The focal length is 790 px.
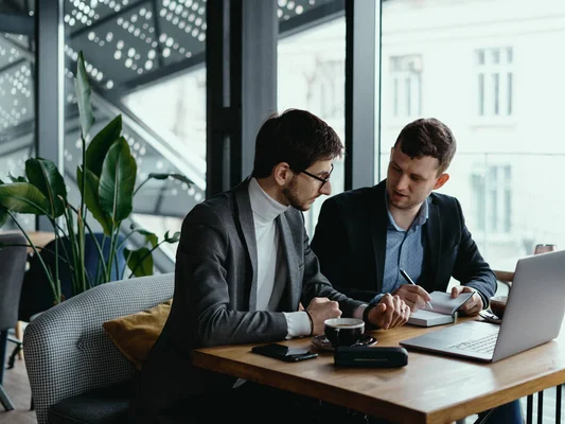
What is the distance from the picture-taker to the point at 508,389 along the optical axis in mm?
1545

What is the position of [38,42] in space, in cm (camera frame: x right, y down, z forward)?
(-184, -128, 598)

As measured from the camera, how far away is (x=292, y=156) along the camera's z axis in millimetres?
2096

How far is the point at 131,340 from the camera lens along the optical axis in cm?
228

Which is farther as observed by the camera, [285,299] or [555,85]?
[555,85]

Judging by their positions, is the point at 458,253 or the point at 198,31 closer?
the point at 458,253

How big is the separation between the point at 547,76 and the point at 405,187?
2112 mm

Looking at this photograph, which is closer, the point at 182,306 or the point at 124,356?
the point at 182,306

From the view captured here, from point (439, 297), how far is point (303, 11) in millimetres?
1871

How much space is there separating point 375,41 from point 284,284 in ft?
4.73

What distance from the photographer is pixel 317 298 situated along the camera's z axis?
204cm

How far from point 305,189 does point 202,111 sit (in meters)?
2.92

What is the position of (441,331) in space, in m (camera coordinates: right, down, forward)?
(0.40, 0.30, 2.00)

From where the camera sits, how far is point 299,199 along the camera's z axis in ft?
7.00

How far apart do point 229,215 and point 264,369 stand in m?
0.51

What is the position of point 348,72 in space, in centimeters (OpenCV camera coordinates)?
(27, -57, 324)

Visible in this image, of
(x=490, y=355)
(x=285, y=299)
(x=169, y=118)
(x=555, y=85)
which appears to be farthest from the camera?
(x=169, y=118)

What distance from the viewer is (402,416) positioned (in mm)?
1406

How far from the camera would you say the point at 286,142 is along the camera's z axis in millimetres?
2094

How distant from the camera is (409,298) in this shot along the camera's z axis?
85.8 inches

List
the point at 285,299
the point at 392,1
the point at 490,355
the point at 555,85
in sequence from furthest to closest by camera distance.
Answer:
the point at 555,85 → the point at 392,1 → the point at 285,299 → the point at 490,355

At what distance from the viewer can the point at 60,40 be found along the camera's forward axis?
6.10 m

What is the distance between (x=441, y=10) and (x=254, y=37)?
1.27 m
